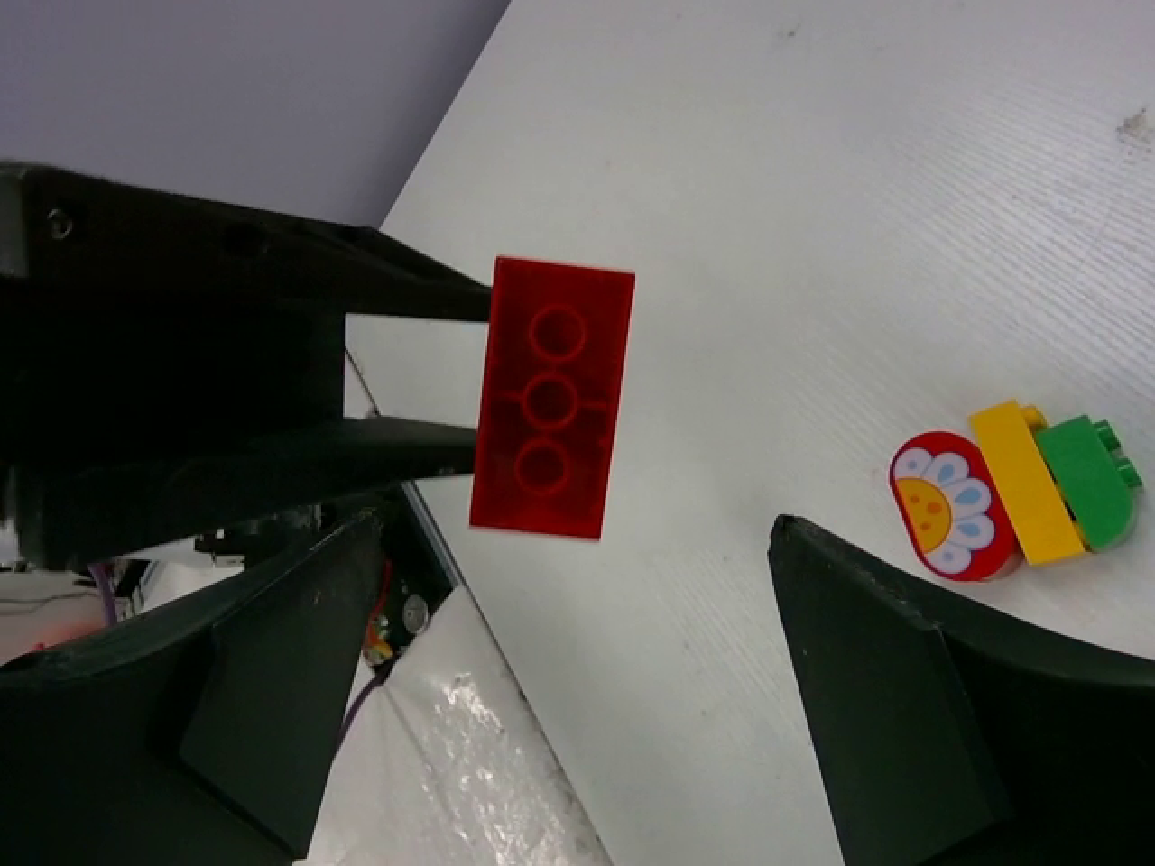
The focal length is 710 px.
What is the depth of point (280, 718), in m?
0.102
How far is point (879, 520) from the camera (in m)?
0.336
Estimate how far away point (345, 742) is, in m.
0.583
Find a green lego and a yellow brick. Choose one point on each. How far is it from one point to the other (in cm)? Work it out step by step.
Green lego: at (1096, 479), depth ≈ 25.8 cm
Yellow brick: at (1049, 536), depth ≈ 26.5 cm
Offset across the image ≈ 2.6 cm
Depth offset = 26.5 - 25.8 = 0.7 cm
Straight-line distance = √(offset across the image² + depth offset²) = √(2.6² + 0.7²) = 2.7 cm
